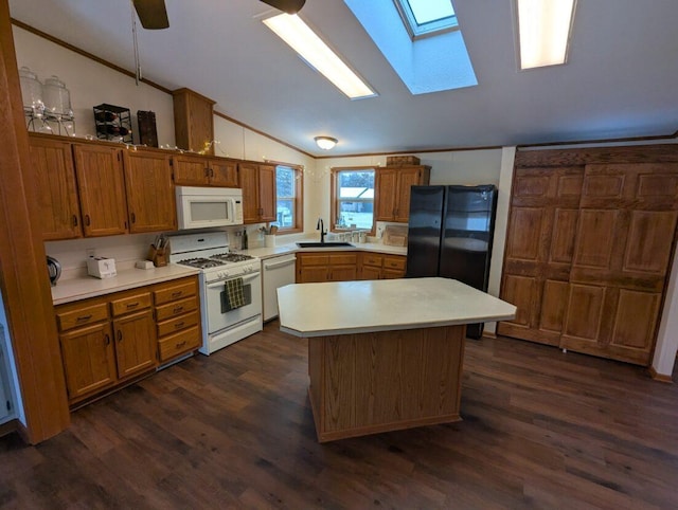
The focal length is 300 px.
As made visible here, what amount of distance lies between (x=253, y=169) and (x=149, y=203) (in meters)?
1.37

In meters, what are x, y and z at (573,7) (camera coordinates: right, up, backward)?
(1.34, 1.41, -1.73)

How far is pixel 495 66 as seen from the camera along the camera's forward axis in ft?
7.36

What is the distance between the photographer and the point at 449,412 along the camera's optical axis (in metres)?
2.29

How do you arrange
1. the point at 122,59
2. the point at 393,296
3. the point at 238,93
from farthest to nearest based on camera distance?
the point at 238,93
the point at 122,59
the point at 393,296

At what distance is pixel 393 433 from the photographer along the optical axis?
7.11ft

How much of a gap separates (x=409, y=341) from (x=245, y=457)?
130 cm

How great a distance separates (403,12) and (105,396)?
3824mm

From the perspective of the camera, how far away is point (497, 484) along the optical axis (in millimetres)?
1782

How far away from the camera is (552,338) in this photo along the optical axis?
348 cm

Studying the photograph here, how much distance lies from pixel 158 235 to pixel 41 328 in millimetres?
1439

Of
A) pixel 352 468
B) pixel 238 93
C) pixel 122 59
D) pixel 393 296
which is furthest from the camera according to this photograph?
pixel 238 93

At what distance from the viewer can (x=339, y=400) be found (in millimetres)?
2064

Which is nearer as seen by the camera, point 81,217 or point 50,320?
point 50,320

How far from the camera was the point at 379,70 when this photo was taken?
2482 millimetres

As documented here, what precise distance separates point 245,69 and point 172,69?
70cm

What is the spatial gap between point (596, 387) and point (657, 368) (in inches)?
29.2

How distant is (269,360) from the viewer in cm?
311

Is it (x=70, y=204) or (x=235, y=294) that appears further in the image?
(x=235, y=294)

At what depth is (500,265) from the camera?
11.9ft

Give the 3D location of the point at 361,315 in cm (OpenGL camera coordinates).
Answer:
(14, -38, -189)

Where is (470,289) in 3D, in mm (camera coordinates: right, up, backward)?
(1088, -284, -2502)

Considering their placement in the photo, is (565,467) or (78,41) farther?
(78,41)
